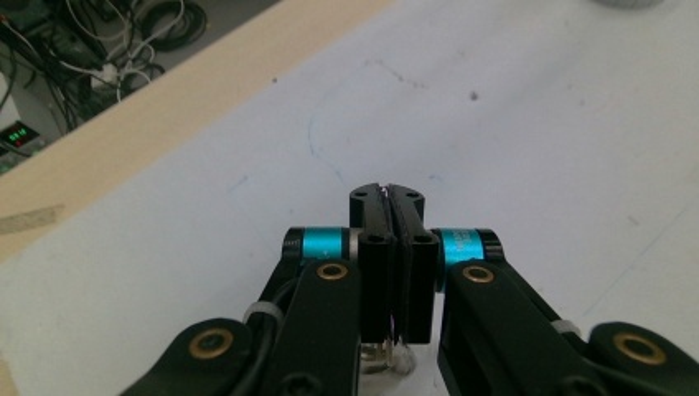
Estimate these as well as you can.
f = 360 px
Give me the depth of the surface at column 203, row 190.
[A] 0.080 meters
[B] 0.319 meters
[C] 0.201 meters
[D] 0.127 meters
[C]
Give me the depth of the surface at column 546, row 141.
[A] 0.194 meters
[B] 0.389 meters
[A]
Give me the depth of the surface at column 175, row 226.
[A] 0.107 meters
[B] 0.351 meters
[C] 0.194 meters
[C]
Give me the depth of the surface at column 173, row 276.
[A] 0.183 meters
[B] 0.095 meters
[A]
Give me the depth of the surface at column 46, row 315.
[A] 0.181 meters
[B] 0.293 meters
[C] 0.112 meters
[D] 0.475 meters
[A]
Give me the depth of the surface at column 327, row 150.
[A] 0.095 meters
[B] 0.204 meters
[B]
